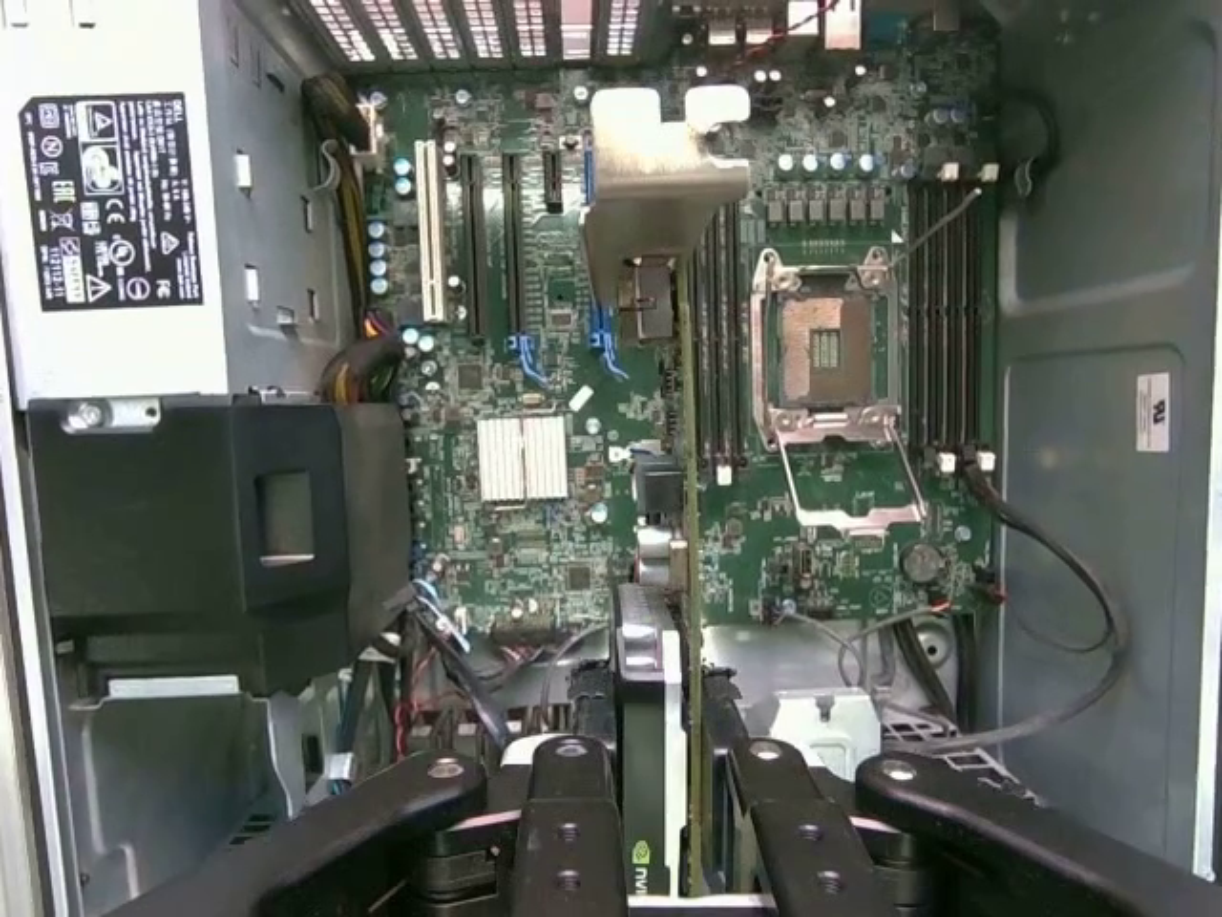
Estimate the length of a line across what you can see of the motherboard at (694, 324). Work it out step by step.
Real size ≈ 29.0 cm
Edges: (674, 58), (717, 624)
Size in pixels = sqrt((717 - 674)^2 + (624 - 58)^2) = 568 px
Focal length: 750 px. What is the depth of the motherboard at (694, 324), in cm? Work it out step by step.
Depth = focal length * real size / size in pixels = 750 * 29.0 / 568 = 38.3 cm
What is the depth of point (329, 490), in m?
0.27
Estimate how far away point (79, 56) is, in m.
0.23
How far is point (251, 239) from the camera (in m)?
0.26
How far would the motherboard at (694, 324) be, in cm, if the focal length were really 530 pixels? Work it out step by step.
Depth = focal length * real size / size in pixels = 530 * 29.0 / 568 = 27.1 cm
